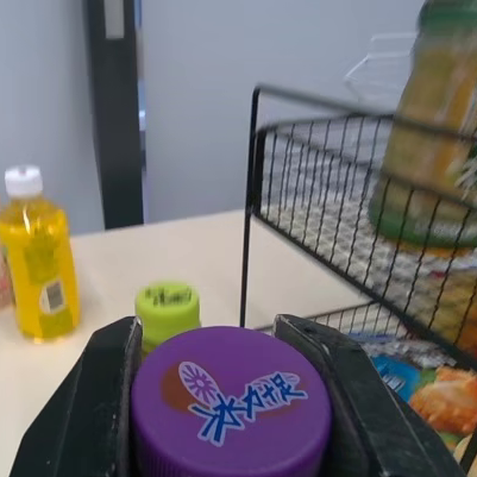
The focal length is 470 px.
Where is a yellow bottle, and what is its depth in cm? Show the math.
Location: (31, 226)
Endpoints: (19, 166), (56, 336)
Span in the image = √((56 - 19)² + (336 - 166)²) = 174 px
Actual span ≈ 15.2 cm
Distance from the camera = focal length × actual span / span in the image = 470 × 15.2 / 174 = 41.1 cm
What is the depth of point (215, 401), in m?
0.069
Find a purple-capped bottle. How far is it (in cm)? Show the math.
Location: (232, 410)
Endpoints: (136, 449), (324, 449)
Span in the image = 324 - 136 = 188 px
Actual span ≈ 2.6 cm
Distance from the camera = focal length × actual span / span in the image = 470 × 2.6 / 188 = 6.5 cm
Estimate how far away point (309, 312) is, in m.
0.457
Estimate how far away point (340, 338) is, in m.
0.079
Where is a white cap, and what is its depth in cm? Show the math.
Location: (23, 181)
Endpoints: (5, 181), (42, 181)
Span in the image = 42 - 5 = 37 px
Actual span ≈ 2.8 cm
Distance from the camera = focal length × actual span / span in the image = 470 × 2.8 / 37 = 35.6 cm
